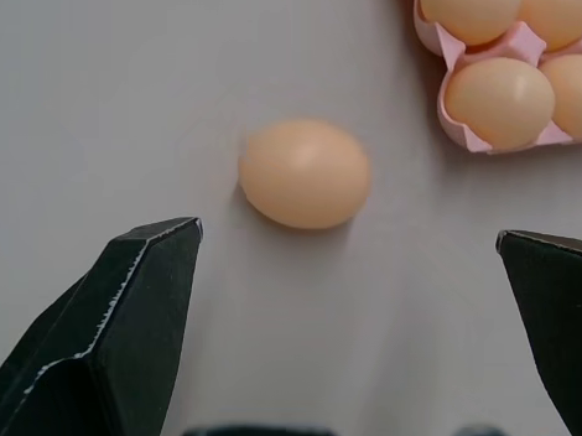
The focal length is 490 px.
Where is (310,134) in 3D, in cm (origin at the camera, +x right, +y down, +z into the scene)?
(0.7, -2.9, 16.8)

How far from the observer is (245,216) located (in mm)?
181

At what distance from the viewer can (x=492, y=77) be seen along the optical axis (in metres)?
0.197

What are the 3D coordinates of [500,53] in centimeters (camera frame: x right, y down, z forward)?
(9.4, -7.4, 21.2)

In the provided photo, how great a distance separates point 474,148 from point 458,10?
0.059m

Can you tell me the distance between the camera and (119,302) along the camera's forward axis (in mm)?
65

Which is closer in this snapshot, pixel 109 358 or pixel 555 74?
pixel 109 358

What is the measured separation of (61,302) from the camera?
6.6cm

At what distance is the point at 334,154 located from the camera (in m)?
0.168

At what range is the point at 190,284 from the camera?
10.0cm

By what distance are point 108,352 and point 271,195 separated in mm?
106

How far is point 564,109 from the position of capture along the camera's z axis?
0.678 feet

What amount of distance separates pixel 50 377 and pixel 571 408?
0.076 metres

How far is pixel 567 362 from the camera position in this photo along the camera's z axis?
0.076 meters

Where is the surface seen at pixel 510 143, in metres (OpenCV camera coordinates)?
(0.092, -0.031, 0.198)

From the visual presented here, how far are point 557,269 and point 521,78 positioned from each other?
0.142 metres

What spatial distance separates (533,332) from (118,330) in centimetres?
7.2

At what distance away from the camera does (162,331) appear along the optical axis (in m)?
0.080

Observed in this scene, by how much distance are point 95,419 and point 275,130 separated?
12.2 cm
